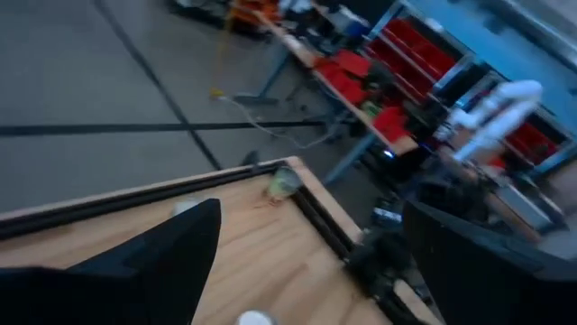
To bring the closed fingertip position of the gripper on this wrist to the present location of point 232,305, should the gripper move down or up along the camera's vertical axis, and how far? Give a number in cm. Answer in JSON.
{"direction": "down", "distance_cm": 21.4}

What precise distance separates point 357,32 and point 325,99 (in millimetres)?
1458

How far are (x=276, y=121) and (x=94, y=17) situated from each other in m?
1.808

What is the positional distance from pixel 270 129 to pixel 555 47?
3.958 meters

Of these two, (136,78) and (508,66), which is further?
(508,66)

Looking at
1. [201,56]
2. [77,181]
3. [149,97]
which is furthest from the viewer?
[201,56]

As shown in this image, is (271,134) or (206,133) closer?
(206,133)

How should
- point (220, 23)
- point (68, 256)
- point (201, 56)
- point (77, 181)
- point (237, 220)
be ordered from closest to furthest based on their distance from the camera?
point (68, 256)
point (237, 220)
point (77, 181)
point (201, 56)
point (220, 23)

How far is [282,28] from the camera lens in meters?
2.681

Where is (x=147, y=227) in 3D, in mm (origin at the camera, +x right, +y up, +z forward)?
(-242, -104, 491)

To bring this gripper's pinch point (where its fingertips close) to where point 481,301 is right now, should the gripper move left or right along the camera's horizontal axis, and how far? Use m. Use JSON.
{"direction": "right", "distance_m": 0.037}

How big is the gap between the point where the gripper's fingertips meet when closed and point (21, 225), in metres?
0.450

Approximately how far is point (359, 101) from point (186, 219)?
248.1 cm

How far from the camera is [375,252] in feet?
2.350

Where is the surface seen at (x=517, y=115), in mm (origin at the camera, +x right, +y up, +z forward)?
(1309, 290, 1662)

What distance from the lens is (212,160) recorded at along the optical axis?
204.0 cm

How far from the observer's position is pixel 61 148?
142.4 centimetres

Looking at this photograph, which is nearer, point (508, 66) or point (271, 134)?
point (271, 134)

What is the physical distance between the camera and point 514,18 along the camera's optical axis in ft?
12.969

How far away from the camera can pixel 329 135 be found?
346.7 centimetres

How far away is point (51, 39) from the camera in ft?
6.358

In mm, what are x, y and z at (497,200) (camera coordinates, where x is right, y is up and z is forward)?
(1508, -258, 2108)

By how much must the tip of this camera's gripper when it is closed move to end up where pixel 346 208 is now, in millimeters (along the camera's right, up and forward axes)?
(496, -372, 2523)

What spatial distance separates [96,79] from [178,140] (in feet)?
2.197

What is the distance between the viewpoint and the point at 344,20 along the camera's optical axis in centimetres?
433.4

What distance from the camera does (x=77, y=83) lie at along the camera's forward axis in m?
1.801

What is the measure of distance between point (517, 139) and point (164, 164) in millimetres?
4601
